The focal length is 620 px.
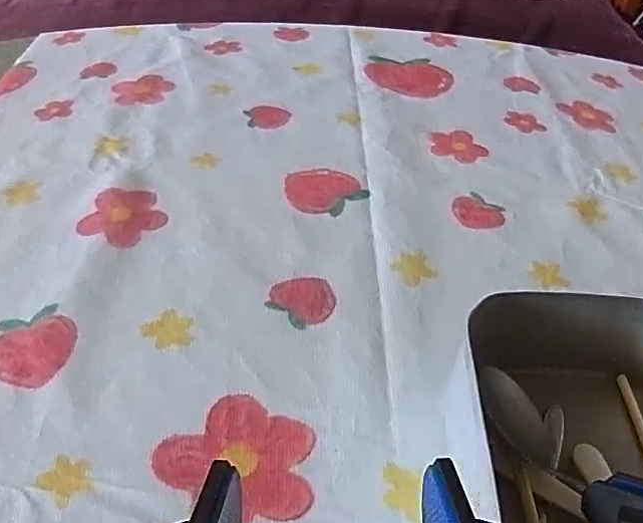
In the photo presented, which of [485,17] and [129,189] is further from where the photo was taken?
[485,17]

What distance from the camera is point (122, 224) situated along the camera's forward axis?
360 mm

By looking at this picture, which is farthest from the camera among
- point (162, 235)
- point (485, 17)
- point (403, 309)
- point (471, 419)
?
point (485, 17)

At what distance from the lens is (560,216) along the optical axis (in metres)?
0.392

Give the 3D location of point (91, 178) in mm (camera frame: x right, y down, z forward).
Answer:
(-155, -59, 396)

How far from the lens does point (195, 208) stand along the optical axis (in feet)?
1.234

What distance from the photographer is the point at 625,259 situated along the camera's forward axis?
1.196ft

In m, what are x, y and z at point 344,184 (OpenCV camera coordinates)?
(0.015, -0.050, 0.400)

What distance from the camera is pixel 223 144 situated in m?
0.431

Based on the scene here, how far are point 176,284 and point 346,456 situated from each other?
135 mm

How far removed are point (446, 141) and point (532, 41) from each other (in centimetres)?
57.4

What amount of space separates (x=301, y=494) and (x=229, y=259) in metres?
0.146

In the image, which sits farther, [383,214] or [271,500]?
[383,214]

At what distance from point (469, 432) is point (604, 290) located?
0.581 feet

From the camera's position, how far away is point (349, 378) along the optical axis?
286 mm

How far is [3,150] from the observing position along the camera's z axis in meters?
0.423

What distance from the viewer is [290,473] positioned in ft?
0.815

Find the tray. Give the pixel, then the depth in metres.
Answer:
[586,313], 0.262 metres
